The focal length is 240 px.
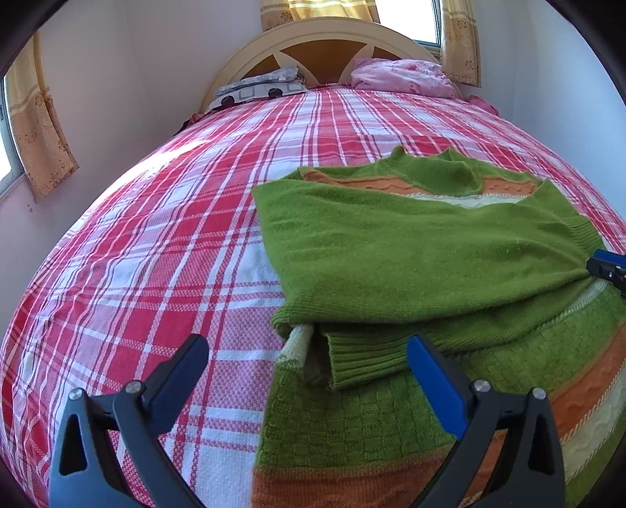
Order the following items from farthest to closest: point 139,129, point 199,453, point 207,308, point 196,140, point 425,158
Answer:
point 139,129
point 196,140
point 425,158
point 207,308
point 199,453

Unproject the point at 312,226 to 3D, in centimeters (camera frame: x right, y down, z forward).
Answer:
(0.5, -2.9, 17.0)

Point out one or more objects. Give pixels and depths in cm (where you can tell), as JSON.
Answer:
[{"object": "green sweater", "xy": [411, 258], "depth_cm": 14.1}, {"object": "headboard", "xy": [325, 43]}, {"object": "ribbed cuff", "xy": [364, 360], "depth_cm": 10.9}, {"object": "patterned pillow", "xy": [258, 88], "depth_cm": 104.2}]

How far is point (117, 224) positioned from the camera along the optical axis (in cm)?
29.2

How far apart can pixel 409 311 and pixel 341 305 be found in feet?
0.12

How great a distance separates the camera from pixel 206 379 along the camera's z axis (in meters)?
0.12

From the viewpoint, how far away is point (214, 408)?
0.11 m

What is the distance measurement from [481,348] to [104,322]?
29.2cm

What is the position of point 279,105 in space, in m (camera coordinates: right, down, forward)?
(-0.098, -0.617, 0.761)

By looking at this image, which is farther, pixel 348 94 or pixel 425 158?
pixel 348 94

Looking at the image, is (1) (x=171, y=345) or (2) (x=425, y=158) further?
(2) (x=425, y=158)

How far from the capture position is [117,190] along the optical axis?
423mm

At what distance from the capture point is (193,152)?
0.46 m

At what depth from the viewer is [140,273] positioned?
7.81 inches

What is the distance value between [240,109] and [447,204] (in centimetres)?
108.2

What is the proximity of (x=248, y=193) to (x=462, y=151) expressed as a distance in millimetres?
348

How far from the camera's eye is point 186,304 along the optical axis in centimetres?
16.5

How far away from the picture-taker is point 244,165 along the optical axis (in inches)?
12.89
